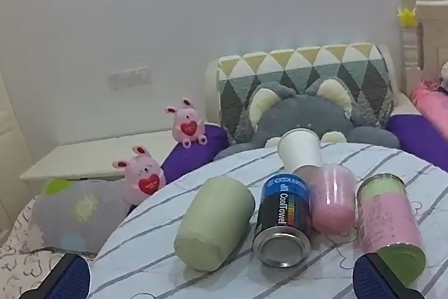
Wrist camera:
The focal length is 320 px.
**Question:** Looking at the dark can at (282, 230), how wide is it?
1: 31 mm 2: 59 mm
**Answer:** 2

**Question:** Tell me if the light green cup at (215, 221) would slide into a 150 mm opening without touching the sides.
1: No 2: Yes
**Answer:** 2

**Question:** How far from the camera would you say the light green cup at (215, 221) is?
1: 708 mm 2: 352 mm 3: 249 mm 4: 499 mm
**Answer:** 2

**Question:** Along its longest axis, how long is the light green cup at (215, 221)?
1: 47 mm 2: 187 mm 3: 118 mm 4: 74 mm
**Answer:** 3

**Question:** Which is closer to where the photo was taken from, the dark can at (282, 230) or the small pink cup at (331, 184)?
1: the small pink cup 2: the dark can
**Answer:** 2

